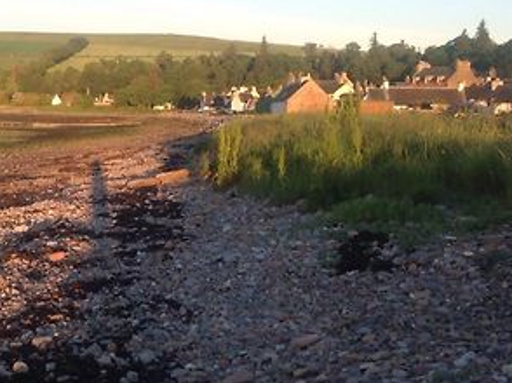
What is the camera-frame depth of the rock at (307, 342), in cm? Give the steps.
Edge pixels: (291, 347), (319, 336)
Physical span across the line of sight ≈ 29.5 cm
Apparent span = √((319 − 291)² + (347 − 336)²) = 30 px
Focal length ≈ 800 px
Depth = focal length × physical span / apparent span = 800 × 29.5 / 30 = 786.7 cm
